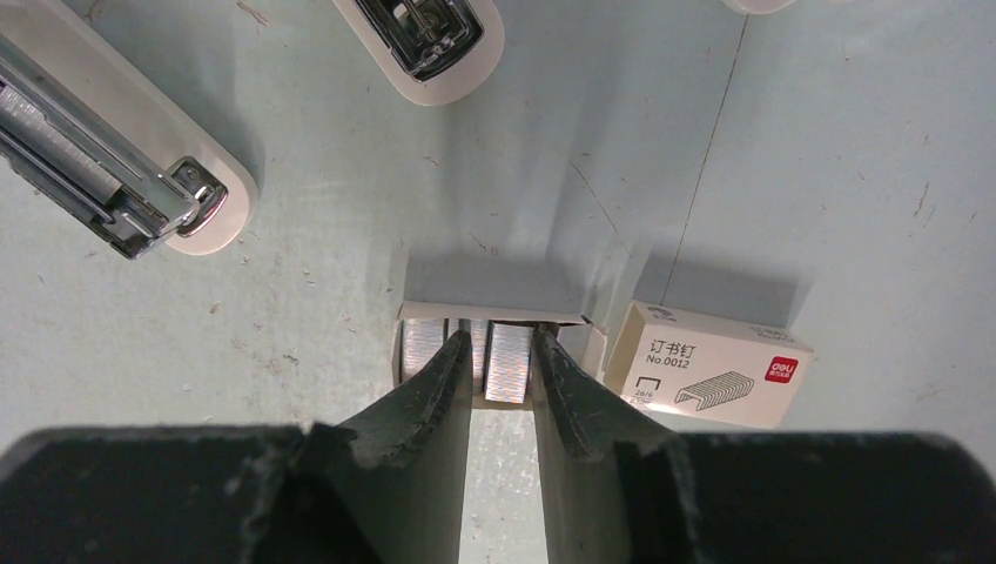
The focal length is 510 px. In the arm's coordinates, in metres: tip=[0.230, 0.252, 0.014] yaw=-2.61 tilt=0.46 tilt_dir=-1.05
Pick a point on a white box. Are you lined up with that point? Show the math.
White box: pixel (704, 367)
Spot straight below the gripper: (499, 338)
Gap right in the image ≈ 0.060 m
Gap up in the image ≈ -0.006 m
Image right, in the arm's axes = (cos(yaw), sin(yaw)) = (cos(-2.61), sin(-2.61)) = (-0.862, -0.507)
Image up, in the arm's axes = (-sin(yaw), cos(yaw)) = (0.507, -0.862)
Move = gap right × image right + gap up × image up = 0.060 × (-0.862, -0.507) + (-0.006) × (0.507, -0.862) = (-0.055, -0.025) m
Goal = tip + move = (0.230, 0.252) + (-0.055, -0.025) = (0.175, 0.227) m
Distance to move = √((-0.055)² + (-0.025)²) = 0.060 m
Lined up (within 0.02 m)? 0.060 ≥ 0.02, so no
